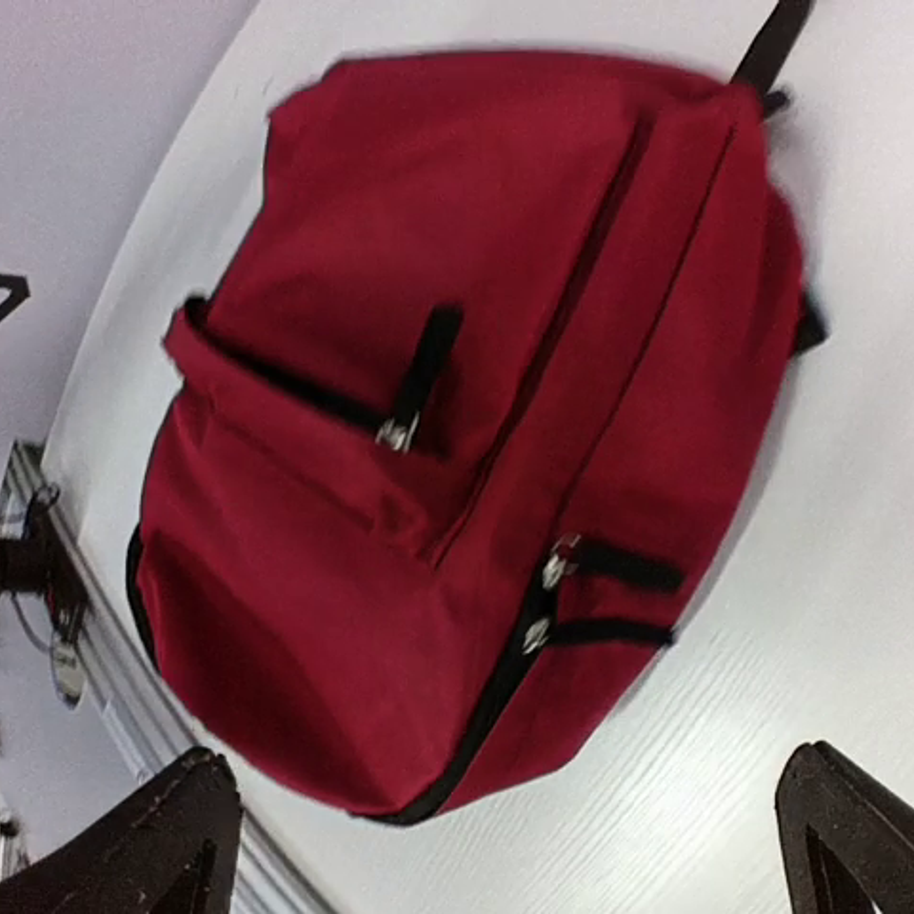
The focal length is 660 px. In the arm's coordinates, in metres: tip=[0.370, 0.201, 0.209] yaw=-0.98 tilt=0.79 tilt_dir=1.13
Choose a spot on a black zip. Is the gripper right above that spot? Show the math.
Black zip: at (537, 629)
Spot straight below the gripper: (736, 647)
Gap right in the picture ~ -0.061 m
Gap up in the picture ~ 0.015 m
Picture right, in the arm's axes = (cos(yaw), sin(yaw)) = (cos(-0.98), sin(-0.98)) = (0.557, -0.830)
Picture up, in the arm's axes = (-sin(yaw), cos(yaw)) = (0.830, 0.557)
Move = gap right * picture right + gap up * picture up = -0.061 * (0.557, -0.830) + 0.015 * (0.830, 0.557) = (-0.022, 0.059) m
Target = tip + move = (0.370, 0.201) + (-0.022, 0.059) = (0.348, 0.260) m
Distance to move = sqrt((-0.022)**2 + 0.059**2) = 0.063 m
Lined up (within 0.02 m)? 0.063 >= 0.02, so no
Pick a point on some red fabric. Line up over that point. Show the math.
Red fabric: at (334, 579)
Spot straight below the gripper: (736, 647)
Gap right in the picture ~ -0.146 m
Gap up in the picture ~ 0.034 m
Picture right, in the arm's axes = (cos(yaw), sin(yaw)) = (cos(-0.98), sin(-0.98)) = (0.557, -0.830)
Picture up, in the arm's axes = (-sin(yaw), cos(yaw)) = (0.830, 0.557)
Move = gap right * picture right + gap up * picture up = -0.146 * (0.557, -0.830) + 0.034 * (0.830, 0.557) = (-0.053, 0.140) m
Target = tip + move = (0.370, 0.201) + (-0.053, 0.140) = (0.317, 0.341) m
Distance to move = sqrt((-0.053)**2 + 0.140**2) = 0.150 m
Already lined up (within 0.02 m)? 0.150 >= 0.02, so no
